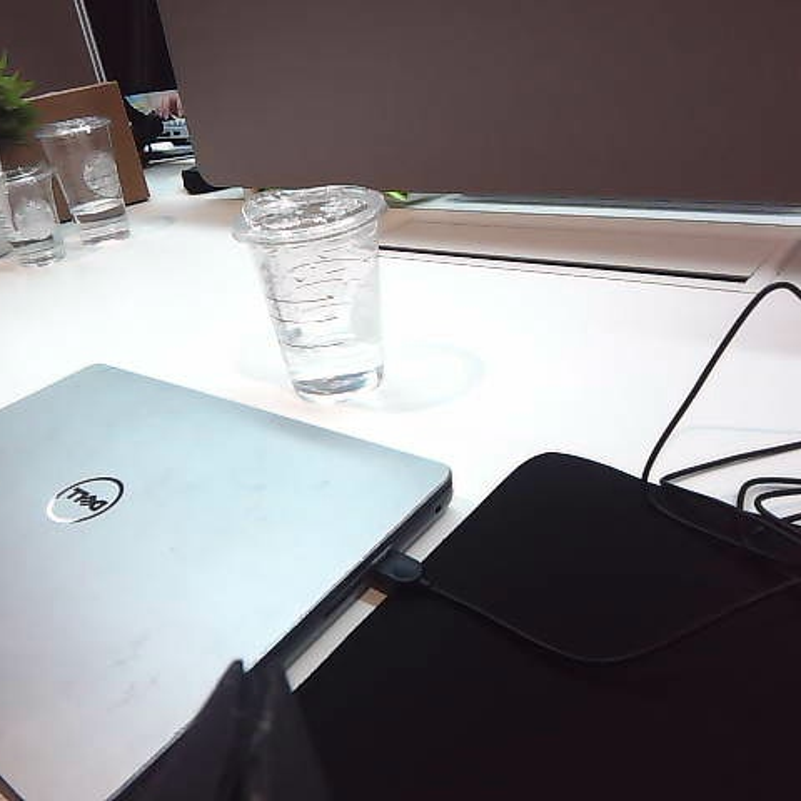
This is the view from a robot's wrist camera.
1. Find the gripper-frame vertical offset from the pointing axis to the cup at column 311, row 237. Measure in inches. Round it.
3 in down
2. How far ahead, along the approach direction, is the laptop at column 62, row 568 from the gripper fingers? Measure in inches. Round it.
8 in
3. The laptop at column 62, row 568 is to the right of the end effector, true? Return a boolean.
false
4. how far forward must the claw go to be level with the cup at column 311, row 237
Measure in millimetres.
355 mm
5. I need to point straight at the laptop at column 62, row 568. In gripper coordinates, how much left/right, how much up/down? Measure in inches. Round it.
5 in to the left, 7 in down
